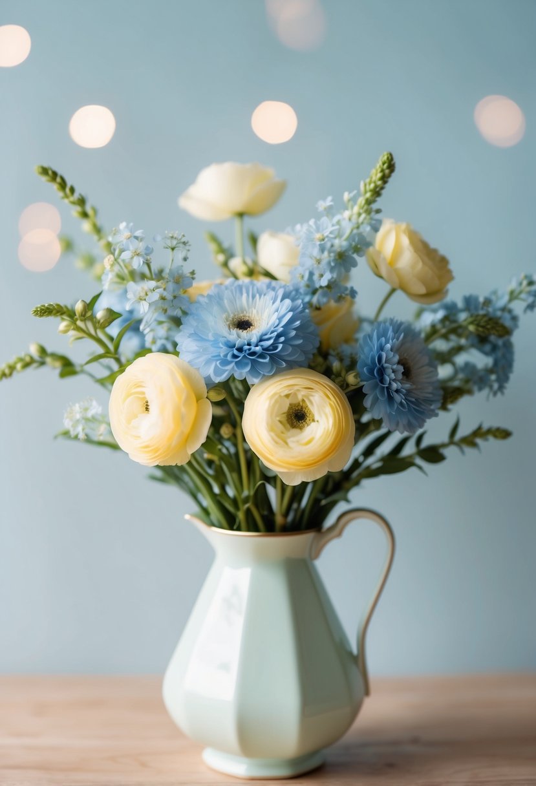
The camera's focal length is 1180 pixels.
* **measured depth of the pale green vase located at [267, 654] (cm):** 76.1
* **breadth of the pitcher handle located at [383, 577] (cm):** 5.3
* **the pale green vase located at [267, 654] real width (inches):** 6.4
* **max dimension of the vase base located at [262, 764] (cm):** 7.5
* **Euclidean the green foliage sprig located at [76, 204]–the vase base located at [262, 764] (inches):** 15.3
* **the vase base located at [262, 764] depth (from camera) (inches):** 30.7
